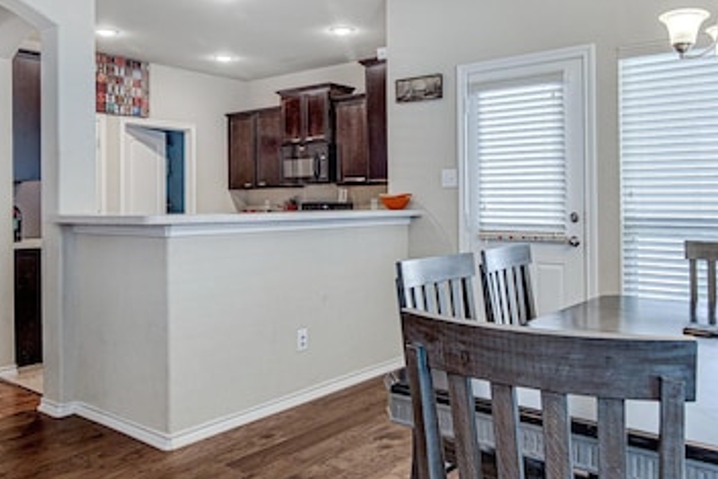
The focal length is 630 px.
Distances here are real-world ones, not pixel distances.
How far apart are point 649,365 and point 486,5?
3506 millimetres

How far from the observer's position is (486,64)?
388 cm

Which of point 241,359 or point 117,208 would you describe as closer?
point 241,359

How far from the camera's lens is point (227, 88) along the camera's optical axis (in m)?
7.38

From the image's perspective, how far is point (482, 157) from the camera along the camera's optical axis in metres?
3.97

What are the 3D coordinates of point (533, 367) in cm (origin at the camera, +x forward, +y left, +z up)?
(91, -26, -19)

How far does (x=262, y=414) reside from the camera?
352 centimetres

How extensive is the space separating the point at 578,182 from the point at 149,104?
4757mm

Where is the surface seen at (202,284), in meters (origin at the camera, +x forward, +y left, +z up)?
(3.22, 0.77, -0.22)

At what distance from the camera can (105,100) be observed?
628 cm

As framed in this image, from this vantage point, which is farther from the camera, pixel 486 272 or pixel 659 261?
pixel 659 261

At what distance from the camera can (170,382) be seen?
312 centimetres

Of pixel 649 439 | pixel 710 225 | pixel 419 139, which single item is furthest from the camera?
pixel 419 139

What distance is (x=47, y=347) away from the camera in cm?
371

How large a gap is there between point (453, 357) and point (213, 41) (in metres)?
5.37

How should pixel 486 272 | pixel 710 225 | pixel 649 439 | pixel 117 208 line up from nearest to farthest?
pixel 649 439 → pixel 486 272 → pixel 710 225 → pixel 117 208

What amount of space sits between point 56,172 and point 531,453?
125 inches

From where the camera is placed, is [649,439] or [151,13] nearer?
[649,439]

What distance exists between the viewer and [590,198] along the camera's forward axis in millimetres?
3471

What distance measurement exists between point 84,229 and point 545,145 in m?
2.65

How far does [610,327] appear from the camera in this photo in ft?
6.51

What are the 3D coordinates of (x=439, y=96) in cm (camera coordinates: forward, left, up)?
(415, -55, 97)

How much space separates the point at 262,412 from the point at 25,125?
10.5 feet
